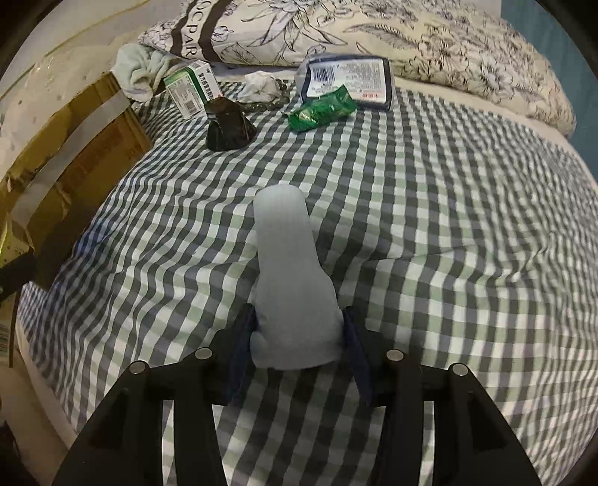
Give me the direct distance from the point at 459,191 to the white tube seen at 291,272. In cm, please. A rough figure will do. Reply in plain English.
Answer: The estimated distance from the white tube seen at 291,272 to the point at 459,191 is 16 cm.
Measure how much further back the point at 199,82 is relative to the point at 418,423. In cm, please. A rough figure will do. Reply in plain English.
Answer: The offset in depth of the point at 199,82 relative to the point at 418,423 is 22 cm.
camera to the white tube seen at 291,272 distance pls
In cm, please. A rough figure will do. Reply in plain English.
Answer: The camera sees the white tube seen at 291,272 at a depth of 11 cm.
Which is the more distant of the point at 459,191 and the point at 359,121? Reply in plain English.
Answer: Between the point at 459,191 and the point at 359,121, the more distant from the lens is the point at 359,121.
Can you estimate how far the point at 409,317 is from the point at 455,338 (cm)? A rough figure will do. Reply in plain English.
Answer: The estimated distance from the point at 409,317 to the point at 455,338 is 3 cm.
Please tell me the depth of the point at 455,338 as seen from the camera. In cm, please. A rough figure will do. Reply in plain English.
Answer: The camera is separated from the point at 455,338 by 11 cm.
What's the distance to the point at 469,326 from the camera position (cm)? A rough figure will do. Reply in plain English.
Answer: The camera sees the point at 469,326 at a depth of 11 cm.
